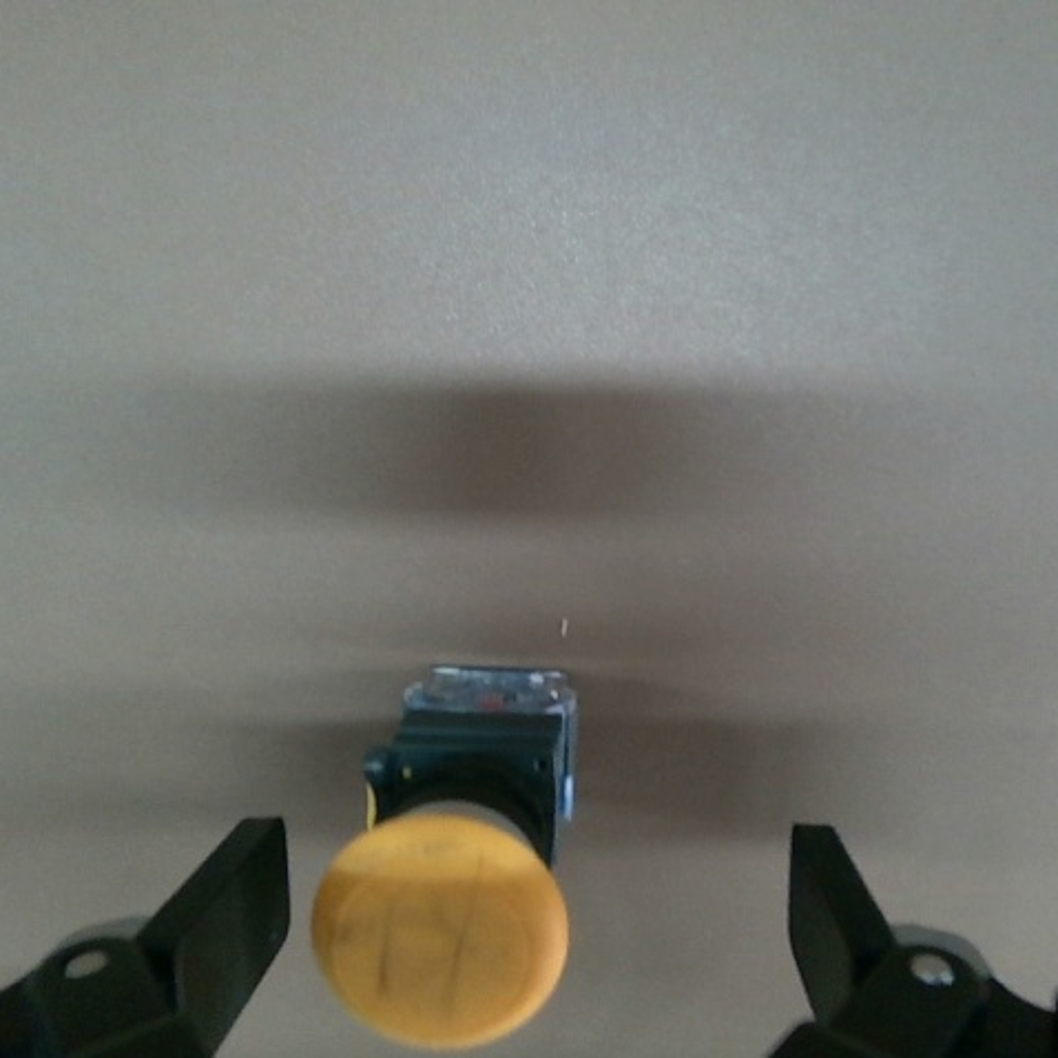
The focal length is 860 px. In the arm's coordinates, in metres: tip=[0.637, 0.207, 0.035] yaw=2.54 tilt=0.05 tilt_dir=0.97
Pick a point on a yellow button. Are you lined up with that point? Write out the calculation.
Yellow button: pixel (437, 926)
Where the gripper would land: (546, 846)
Gap right in the picture ≈ -0.013 m
Gap up in the picture ≈ 0.010 m (measured parallel to the ground, though from here the point appears below the landing spot)
Picture right, in the arm's axes = (cos(yaw), sin(yaw)) = (cos(2.54), sin(2.54)) = (-0.824, 0.566)
Picture up, in the arm's axes = (-sin(yaw), cos(yaw)) = (-0.566, -0.824)
Move = gap right × picture right + gap up × picture up = -0.013 × (-0.824, 0.566) + 0.010 × (-0.566, -0.824) = (0.005, -0.016) m
Goal = tip + move = (0.637, 0.207) + (0.005, -0.016) = (0.642, 0.191) m
Length of the move = √(0.005² + (-0.016)²) = 0.017 m
Lined up (within 0.02 m)? 0.017 < 0.02, so yes
